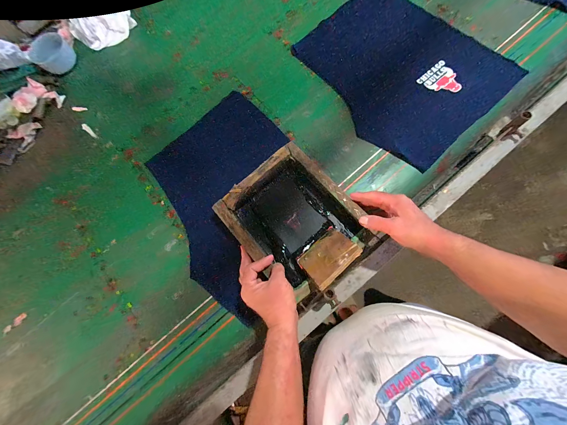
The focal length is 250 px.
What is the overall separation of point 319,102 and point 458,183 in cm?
36.9

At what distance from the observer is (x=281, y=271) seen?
0.449 meters

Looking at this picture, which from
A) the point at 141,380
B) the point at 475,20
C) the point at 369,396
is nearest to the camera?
the point at 369,396

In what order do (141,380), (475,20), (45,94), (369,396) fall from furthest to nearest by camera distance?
(45,94) > (475,20) > (141,380) > (369,396)

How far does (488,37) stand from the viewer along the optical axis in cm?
58.3

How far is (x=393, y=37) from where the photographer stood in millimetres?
609

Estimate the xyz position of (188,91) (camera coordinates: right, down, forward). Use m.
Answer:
(-0.264, -0.337, 0.686)

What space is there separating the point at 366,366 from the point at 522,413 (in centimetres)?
15.0

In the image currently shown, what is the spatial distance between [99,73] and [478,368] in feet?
3.443

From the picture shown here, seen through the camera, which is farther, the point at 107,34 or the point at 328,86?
the point at 107,34

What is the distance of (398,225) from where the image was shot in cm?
39.9

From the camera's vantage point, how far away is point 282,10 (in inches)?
27.64

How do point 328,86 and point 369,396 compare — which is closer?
point 369,396

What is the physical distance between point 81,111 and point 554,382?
1.041 metres

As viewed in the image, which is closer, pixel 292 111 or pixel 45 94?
pixel 292 111

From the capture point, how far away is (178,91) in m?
0.689

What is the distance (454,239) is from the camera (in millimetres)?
389

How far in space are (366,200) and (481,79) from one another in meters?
0.412

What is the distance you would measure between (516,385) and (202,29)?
0.931 m

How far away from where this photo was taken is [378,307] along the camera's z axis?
0.425m

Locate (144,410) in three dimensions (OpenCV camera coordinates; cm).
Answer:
(-29.4, 41.9, 52.4)

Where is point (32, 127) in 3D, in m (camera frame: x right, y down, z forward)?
(-0.703, -0.238, 0.693)

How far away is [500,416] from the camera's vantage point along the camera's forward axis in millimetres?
195
